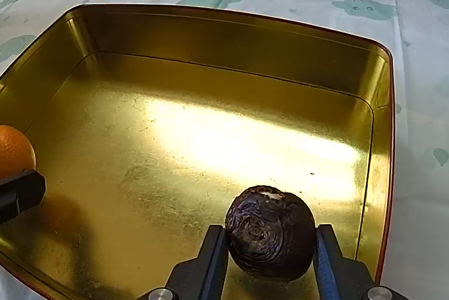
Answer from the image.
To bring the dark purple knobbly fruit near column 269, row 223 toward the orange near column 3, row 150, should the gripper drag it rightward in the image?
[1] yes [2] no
2
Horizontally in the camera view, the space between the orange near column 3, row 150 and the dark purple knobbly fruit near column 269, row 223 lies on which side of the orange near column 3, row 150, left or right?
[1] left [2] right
2
